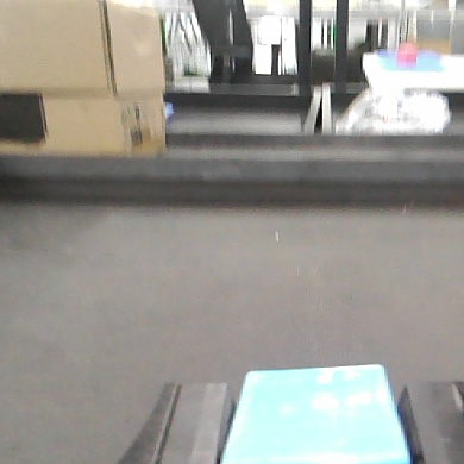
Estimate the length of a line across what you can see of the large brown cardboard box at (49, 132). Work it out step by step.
Physical span ≈ 8.5 cm
Edge pixels: (49, 95), (49, 154)
Span in pixels = 154 - 95 = 59 px
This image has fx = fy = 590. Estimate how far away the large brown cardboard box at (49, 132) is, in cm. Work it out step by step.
Depth = focal length * physical span / span in pixels = 590 * 8.5 / 59 = 85.0 cm
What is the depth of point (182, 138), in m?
1.09
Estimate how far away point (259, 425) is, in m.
0.10
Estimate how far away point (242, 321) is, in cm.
62.3
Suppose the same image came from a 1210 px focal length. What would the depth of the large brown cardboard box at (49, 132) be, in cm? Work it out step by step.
Depth = focal length * physical span / span in pixels = 1210 * 8.5 / 59 = 174.3 cm
